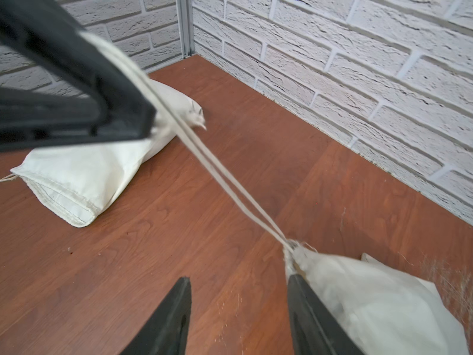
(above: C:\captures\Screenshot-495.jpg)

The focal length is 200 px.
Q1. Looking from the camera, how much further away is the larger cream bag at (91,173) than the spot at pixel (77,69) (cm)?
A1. 27.7

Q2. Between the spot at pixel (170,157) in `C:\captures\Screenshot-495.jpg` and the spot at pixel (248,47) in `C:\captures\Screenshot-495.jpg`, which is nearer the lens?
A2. spot at pixel (170,157) in `C:\captures\Screenshot-495.jpg`

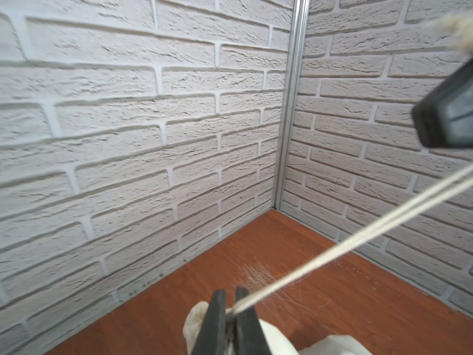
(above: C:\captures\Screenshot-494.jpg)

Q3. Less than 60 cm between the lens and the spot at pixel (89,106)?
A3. Yes

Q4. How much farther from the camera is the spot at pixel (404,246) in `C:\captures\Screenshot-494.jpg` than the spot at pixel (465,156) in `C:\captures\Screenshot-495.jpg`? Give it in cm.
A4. 15.6

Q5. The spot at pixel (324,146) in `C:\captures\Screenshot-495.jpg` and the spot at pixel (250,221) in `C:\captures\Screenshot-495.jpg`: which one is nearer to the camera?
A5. spot at pixel (250,221) in `C:\captures\Screenshot-495.jpg`

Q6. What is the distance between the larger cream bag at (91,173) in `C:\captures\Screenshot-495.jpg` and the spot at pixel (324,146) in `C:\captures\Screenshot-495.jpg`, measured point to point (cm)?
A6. 48.9

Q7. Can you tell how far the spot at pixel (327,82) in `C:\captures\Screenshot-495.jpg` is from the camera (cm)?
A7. 46.0

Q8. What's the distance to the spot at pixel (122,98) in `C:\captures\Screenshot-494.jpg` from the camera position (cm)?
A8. 34.0

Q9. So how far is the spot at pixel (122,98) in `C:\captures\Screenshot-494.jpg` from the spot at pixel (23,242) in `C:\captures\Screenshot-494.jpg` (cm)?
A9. 26.5

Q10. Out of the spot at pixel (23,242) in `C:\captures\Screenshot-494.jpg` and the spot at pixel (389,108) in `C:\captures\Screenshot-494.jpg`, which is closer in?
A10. spot at pixel (23,242) in `C:\captures\Screenshot-494.jpg`

